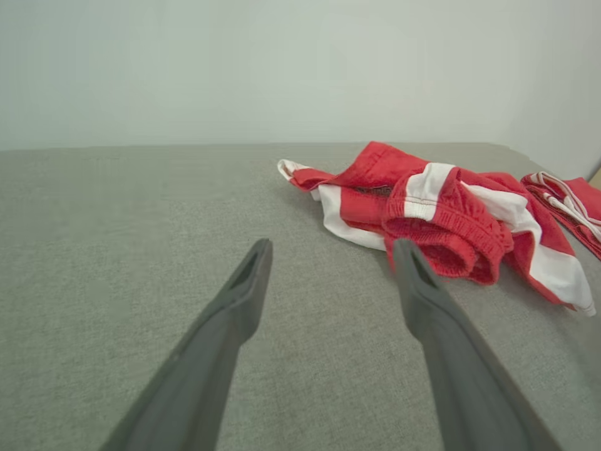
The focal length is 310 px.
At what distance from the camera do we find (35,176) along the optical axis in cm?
29.6

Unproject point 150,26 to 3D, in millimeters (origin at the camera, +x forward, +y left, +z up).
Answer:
(423, 209, 276)

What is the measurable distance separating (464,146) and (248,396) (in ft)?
1.904

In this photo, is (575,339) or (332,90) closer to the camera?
(575,339)

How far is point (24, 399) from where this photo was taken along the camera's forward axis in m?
0.159

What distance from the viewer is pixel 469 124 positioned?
28.78 inches

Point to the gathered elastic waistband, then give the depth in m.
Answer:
[454, 241], 0.221 m

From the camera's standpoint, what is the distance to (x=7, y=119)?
44.0 centimetres

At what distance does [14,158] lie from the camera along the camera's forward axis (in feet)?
1.058

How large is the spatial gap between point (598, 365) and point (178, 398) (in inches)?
13.30

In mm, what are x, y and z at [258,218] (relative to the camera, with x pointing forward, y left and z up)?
(280, 39, 7)

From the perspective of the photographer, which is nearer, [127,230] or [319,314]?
[319,314]

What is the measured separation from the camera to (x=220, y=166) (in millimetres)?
344

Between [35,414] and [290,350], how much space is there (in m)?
0.132

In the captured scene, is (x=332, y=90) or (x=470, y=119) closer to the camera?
(x=332, y=90)

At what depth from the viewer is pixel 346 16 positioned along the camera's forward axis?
0.489 metres

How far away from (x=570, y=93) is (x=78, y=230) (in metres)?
1.134

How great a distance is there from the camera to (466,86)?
0.653 m
